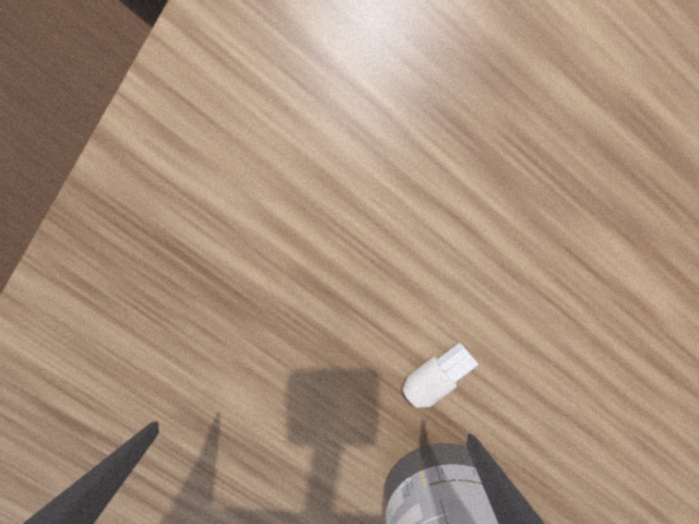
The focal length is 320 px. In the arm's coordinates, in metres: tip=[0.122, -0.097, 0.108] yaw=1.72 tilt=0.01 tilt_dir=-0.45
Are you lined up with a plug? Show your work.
Plug: at (438, 377)
Spot straight below the gripper: (327, 346)
Offset right in the picture ≈ 0.056 m
Offset up in the picture ≈ -0.006 m
Picture right, in the arm's axes = (cos(yaw), sin(yaw)) = (cos(1.72), sin(1.72)) = (-0.149, 0.989)
Picture up, in the arm's axes = (-sin(yaw), cos(yaw)) = (-0.989, -0.149)
Move = offset right · picture right + offset up · picture up = 0.056 · (-0.149, 0.989) + (-0.006) · (-0.989, -0.149) = (-0.002, 0.056) m
Target = tip + move = (0.122, -0.097) + (-0.002, 0.056) = (0.120, -0.041) m
Distance to move = √((-0.002)² + 0.056²) = 0.056 m
Lined up (within 0.02 m)? 0.056 ≥ 0.02, so no
